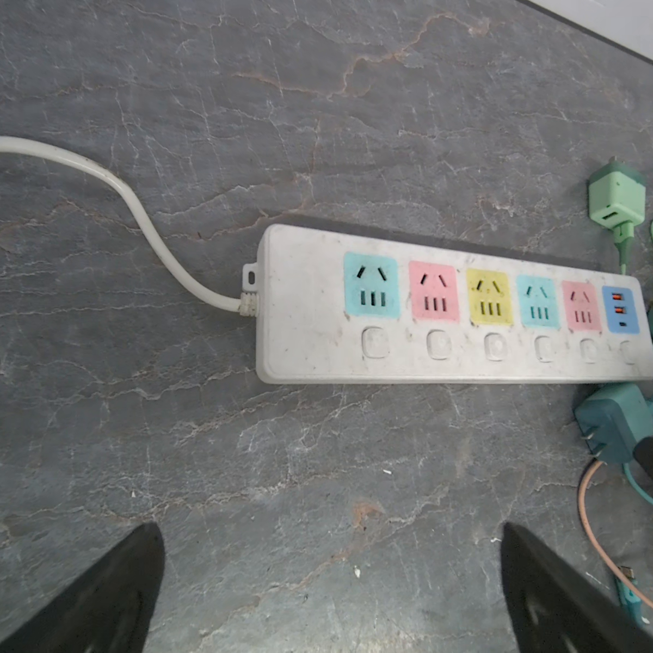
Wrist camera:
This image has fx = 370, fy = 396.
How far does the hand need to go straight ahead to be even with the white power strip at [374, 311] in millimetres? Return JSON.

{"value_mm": 124}

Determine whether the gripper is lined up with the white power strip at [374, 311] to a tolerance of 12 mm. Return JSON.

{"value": false}

